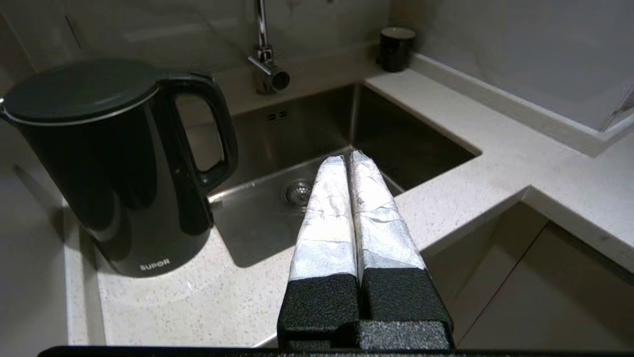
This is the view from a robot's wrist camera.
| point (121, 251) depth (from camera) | 14.8 inches. |
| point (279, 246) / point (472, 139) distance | 18.4 inches. |
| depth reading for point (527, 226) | 23.6 inches. |
